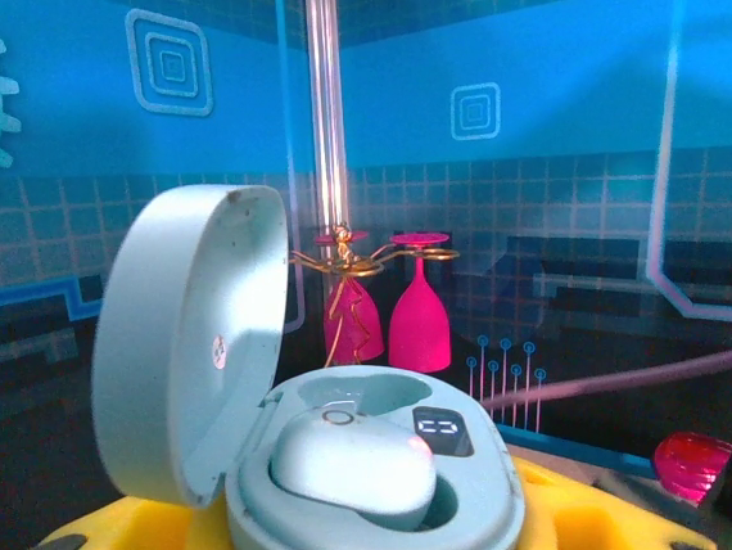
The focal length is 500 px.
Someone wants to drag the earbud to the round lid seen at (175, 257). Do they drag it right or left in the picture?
Left.
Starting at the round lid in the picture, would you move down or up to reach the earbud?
Down.
